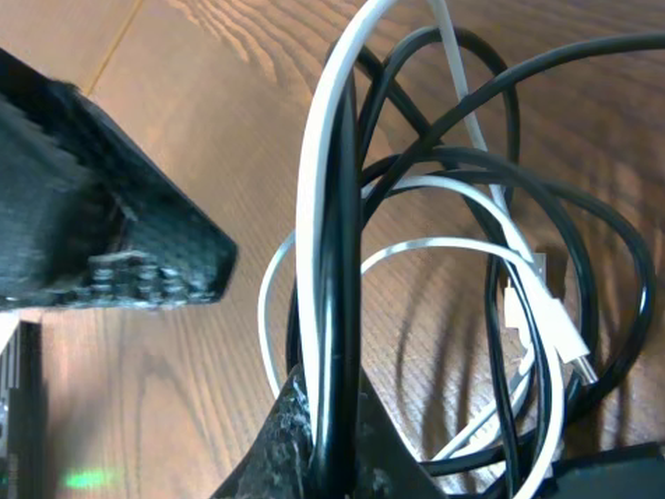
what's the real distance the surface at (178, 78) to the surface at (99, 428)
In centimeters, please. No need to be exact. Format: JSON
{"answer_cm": 35}
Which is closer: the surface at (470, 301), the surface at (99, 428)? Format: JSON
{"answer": "surface at (470, 301)"}
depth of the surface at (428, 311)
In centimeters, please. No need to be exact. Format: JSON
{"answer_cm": 19}
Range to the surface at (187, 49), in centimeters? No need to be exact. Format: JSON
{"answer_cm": 48}
